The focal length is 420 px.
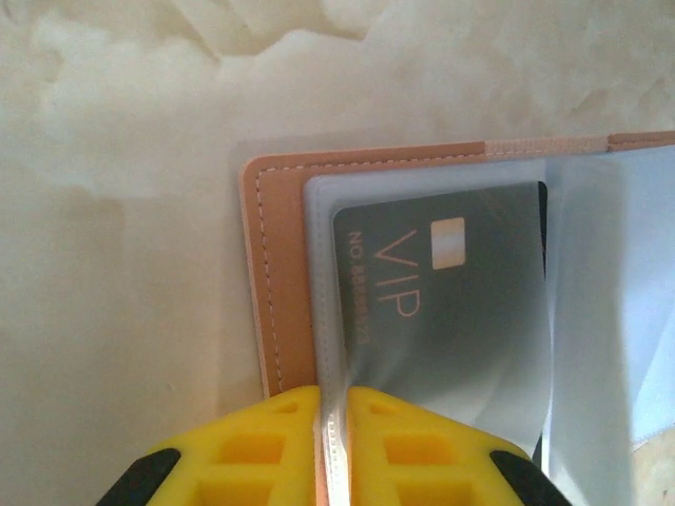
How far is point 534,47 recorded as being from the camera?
0.399ft

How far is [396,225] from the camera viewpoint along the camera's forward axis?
0.300 feet

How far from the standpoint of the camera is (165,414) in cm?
8.4

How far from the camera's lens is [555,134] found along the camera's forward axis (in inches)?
5.11

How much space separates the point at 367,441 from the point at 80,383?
53 mm

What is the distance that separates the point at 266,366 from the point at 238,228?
0.100 feet

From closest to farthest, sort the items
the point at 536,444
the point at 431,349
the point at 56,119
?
the point at 56,119, the point at 431,349, the point at 536,444

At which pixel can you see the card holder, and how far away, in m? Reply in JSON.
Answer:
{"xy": [276, 274], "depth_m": 0.088}

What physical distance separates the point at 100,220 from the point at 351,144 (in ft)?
0.181

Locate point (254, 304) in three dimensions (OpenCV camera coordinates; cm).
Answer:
(-1.6, 1.0, 8.9)

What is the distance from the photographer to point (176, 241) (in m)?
0.081

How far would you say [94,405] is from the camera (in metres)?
0.077

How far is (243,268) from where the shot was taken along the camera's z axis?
0.088 m

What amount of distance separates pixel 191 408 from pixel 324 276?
0.039 meters

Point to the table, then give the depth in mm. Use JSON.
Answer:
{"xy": [117, 265], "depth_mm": 77}

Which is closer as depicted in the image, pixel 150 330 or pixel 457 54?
pixel 150 330

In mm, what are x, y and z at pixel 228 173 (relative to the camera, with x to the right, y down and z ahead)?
(-21, -17, 84)

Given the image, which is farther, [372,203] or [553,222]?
[553,222]

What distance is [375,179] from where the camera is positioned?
91mm
